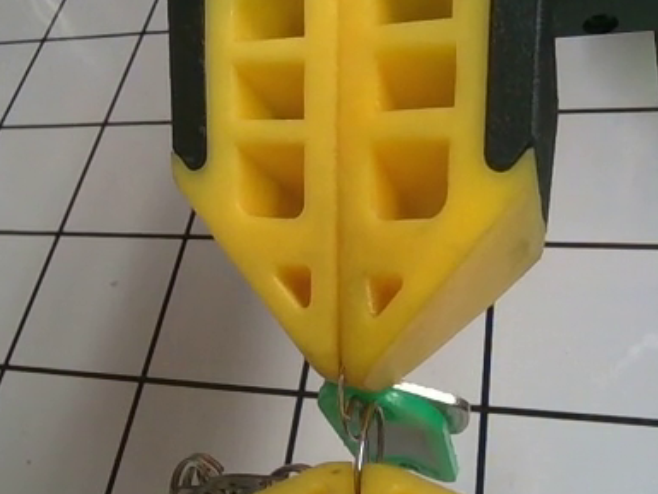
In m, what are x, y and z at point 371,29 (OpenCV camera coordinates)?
(0.006, -0.028, 0.088)

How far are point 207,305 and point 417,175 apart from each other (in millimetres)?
342

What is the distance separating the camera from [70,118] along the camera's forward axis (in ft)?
1.781

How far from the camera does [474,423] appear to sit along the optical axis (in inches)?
13.59

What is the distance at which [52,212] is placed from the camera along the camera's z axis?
0.493 metres

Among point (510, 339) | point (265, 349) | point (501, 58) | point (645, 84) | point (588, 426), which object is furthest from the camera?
point (645, 84)

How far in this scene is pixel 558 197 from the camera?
0.401m

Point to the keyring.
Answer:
(211, 486)

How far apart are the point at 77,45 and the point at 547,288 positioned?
1.472ft

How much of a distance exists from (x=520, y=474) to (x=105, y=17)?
1.669 feet

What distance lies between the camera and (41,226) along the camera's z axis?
48.9 cm

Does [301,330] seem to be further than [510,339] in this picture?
No

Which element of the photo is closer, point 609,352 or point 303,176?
point 303,176

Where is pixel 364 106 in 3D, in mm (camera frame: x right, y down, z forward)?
(5, -18, 89)

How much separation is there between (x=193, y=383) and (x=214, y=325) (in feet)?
0.122

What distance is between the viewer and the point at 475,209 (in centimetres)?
8.4

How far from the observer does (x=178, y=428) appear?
0.383m

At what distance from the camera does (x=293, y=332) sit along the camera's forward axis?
9.3 cm
